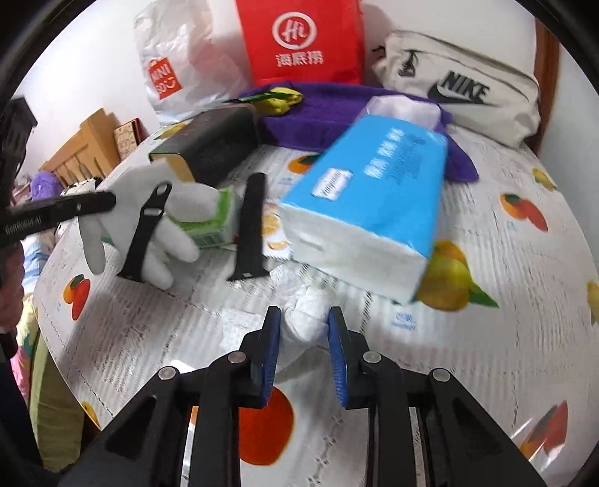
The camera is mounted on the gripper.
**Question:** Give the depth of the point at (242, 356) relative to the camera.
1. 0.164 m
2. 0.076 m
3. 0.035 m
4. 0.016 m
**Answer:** 2

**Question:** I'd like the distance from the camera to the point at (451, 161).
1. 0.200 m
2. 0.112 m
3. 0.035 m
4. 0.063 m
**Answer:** 1

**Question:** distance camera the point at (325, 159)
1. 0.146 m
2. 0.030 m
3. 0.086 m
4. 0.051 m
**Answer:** 1

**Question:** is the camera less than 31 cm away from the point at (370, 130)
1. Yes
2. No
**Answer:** 1

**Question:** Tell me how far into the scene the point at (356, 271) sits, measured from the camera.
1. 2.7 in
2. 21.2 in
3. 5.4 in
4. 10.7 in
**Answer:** 3

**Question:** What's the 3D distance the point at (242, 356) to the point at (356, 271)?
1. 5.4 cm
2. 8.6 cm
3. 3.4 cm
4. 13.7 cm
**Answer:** 2

